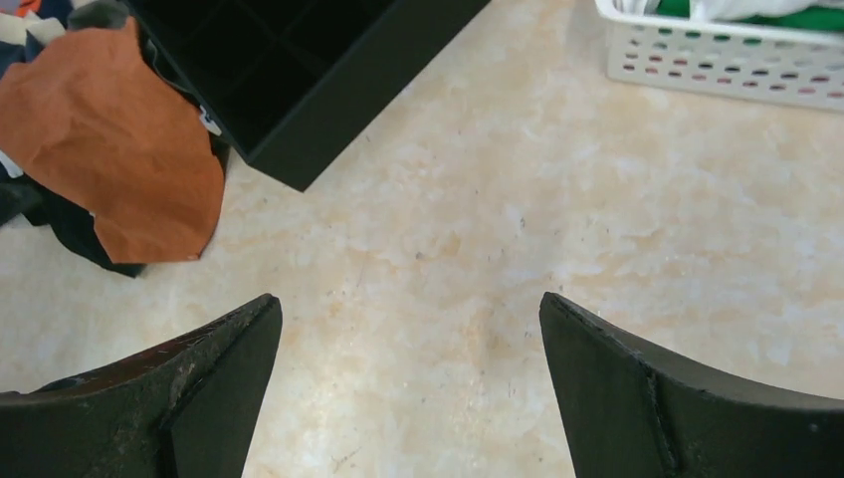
Q1. The rigid black divided box at pixel (x=294, y=67) sits on which side of the fingers, left or right? Answer in a sentence.
A1. The rigid black divided box at pixel (x=294, y=67) is positioned to the gripper's left.

Q2. How far should the end effector advance along its axis to be level with the rigid black divided box at pixel (x=294, y=67)? Answer in a sentence.
A2. Depth-wise, along the approach, the rigid black divided box at pixel (x=294, y=67) lies in front of the fingers by 26.1 centimetres.

